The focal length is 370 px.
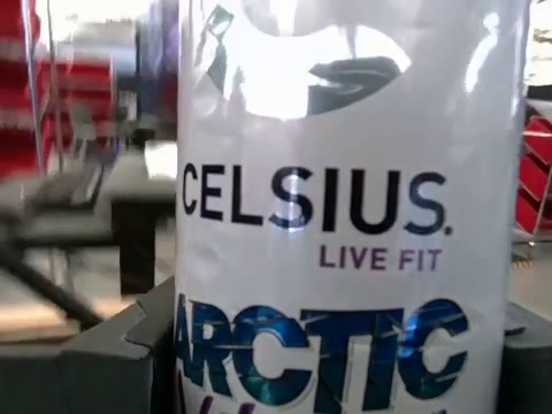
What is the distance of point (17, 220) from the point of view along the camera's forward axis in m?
0.751

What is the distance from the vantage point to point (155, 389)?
2.48 inches

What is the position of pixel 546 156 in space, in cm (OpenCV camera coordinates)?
(235.3, -43.4, 327.7)

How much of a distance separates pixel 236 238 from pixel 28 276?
0.438 metres

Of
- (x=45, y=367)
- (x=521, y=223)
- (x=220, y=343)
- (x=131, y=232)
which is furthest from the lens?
(x=521, y=223)

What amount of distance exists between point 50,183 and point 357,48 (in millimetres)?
1052

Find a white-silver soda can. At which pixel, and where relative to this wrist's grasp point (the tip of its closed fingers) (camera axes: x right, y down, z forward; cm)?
[350,207], offset (0.3, -1.9, -5.5)

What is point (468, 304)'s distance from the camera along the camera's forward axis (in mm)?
57

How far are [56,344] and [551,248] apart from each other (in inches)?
170.58

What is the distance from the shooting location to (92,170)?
1078mm

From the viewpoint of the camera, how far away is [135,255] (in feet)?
2.677

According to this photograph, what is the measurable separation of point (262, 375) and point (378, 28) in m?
0.054

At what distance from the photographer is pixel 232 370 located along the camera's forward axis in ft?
0.189

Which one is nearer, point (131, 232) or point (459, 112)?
point (459, 112)

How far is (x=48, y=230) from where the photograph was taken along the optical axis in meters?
0.728

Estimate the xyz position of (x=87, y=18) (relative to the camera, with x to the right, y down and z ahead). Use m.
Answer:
(-1.024, -1.023, 1.984)

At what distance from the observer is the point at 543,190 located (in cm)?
332.6

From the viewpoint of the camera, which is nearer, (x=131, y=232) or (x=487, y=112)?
(x=487, y=112)
